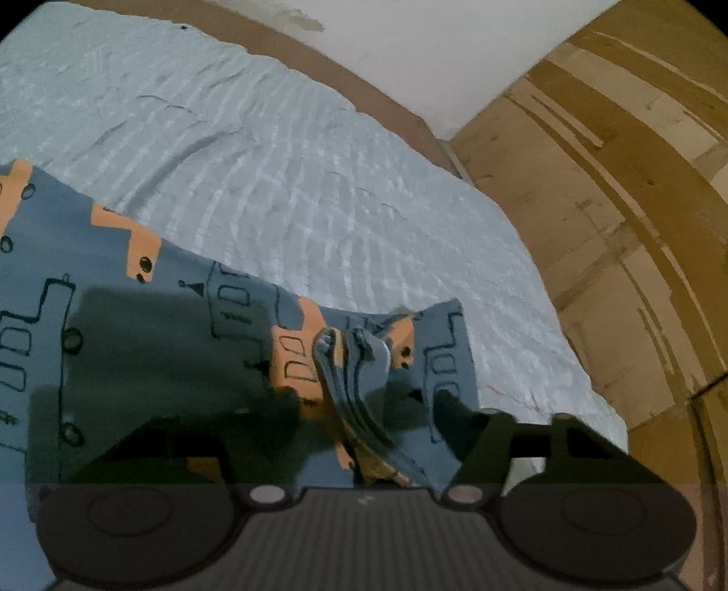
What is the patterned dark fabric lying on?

A pale, wrinkled cover

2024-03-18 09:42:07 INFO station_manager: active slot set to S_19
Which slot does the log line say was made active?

S_19

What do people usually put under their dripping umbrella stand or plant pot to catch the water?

A tray or saucer

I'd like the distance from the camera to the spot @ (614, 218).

approximately 68.6 cm

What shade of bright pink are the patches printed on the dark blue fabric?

The patches are orange, not pink.

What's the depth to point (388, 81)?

approximately 113.3 cm

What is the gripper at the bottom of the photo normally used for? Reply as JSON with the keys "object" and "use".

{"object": "gripper", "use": "grasping and moving things"}

